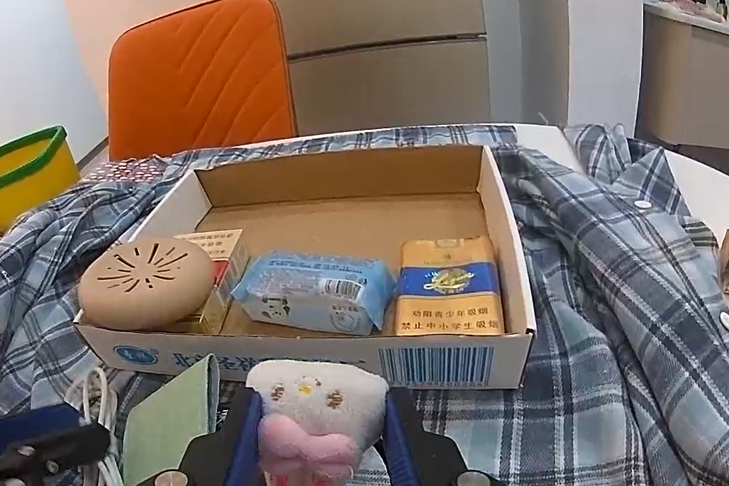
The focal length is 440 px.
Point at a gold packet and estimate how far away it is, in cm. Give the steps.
Position in the image: (449, 279)
Endpoints: (397, 285), (498, 285)
Size in the image = 498 − 397 = 101 px
Physical size ≈ 5.3 cm
Distance = focal length × physical size ÷ size in the image = 440 × 5.3 ÷ 101 = 23.1 cm
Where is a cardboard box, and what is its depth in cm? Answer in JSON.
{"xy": [347, 203], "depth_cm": 33.4}
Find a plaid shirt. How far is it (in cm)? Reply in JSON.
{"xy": [642, 404], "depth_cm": 14.9}
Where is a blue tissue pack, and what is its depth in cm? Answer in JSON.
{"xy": [288, 289], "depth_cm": 23.3}
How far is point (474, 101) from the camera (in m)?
0.959
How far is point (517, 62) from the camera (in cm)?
132.0
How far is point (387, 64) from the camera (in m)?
0.929
